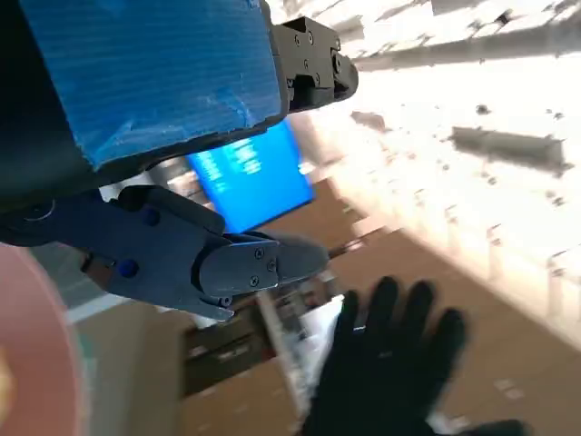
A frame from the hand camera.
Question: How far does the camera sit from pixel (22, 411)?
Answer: 0.243 meters

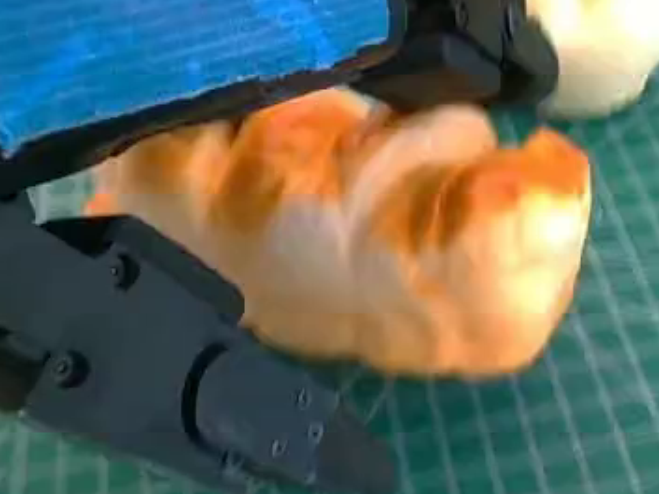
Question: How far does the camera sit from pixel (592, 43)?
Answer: 0.187 meters

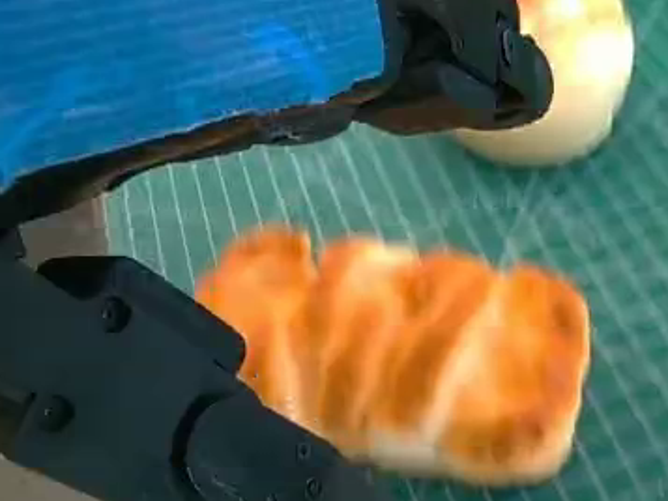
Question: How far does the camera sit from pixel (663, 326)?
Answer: 0.215 meters

